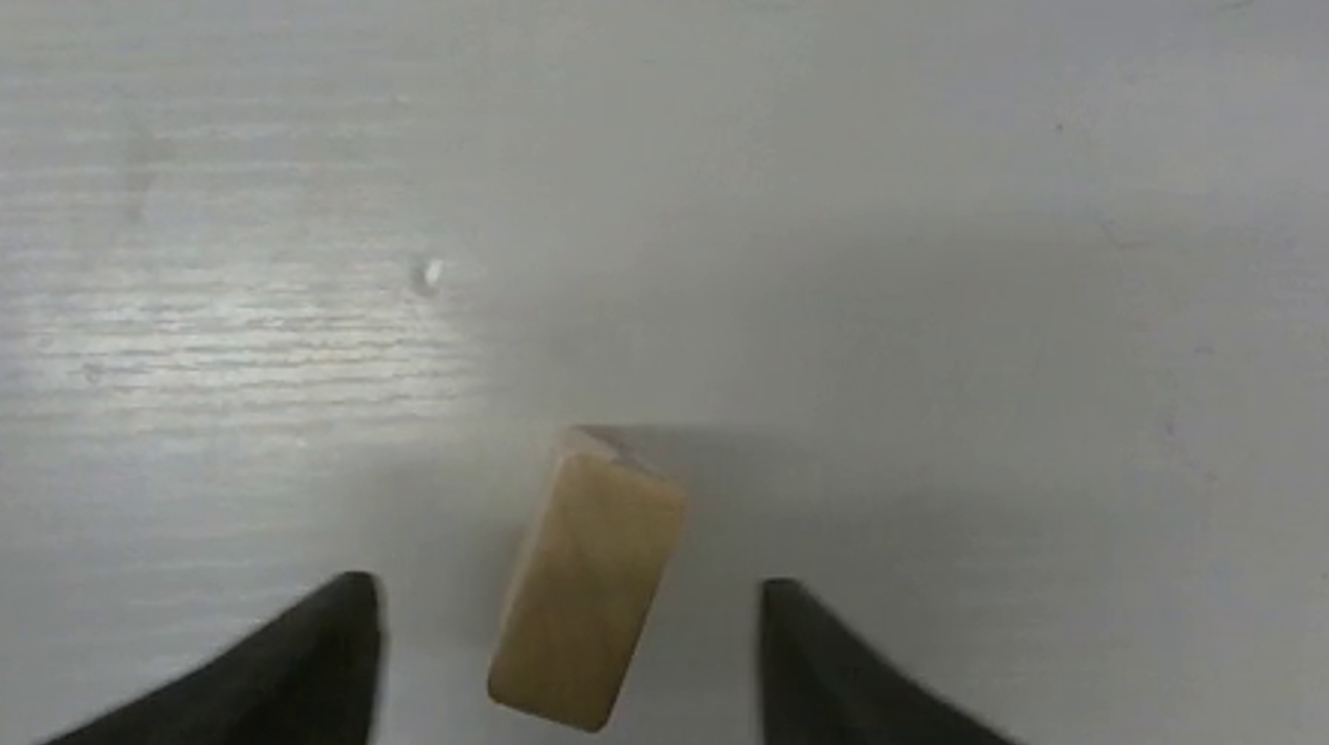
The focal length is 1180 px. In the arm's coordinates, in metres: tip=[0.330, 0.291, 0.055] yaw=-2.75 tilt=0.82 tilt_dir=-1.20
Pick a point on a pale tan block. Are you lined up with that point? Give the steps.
Pale tan block: at (594, 560)
Where the gripper would land if lowered straight down: (563, 606)
Error right in the picture ≈ 0.003 m
Error up in the picture ≈ 0.008 m
Picture right, in the arm's axes = (cos(yaw), sin(yaw)) = (cos(-2.75), sin(-2.75)) = (-0.924, -0.382)
Picture up, in the arm's axes = (-sin(yaw), cos(yaw)) = (0.382, -0.924)
Move = error right · picture right + error up · picture up = 0.003 · (-0.924, -0.382) + 0.008 · (0.382, -0.924) = (0.000, -0.009) m
New position = tip + move = (0.330, 0.291) + (0.000, -0.009) = (0.330, 0.282) m
Length of the move = √(0.000² + (-0.009)²) = 0.009 m
Lined up (within 0.02 m)? 0.009 < 0.02, so yes
